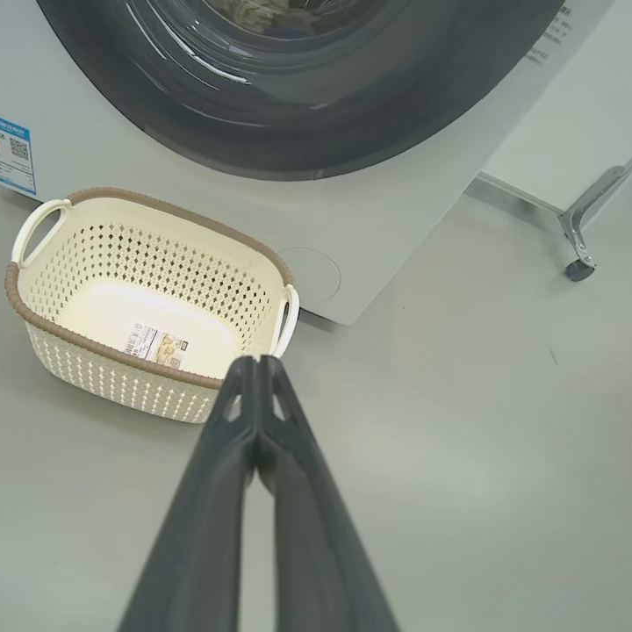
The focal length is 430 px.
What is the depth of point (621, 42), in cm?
83.4
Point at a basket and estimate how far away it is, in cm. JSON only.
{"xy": [222, 264], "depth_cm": 57.0}
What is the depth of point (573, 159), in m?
1.02
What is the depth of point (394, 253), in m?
0.55
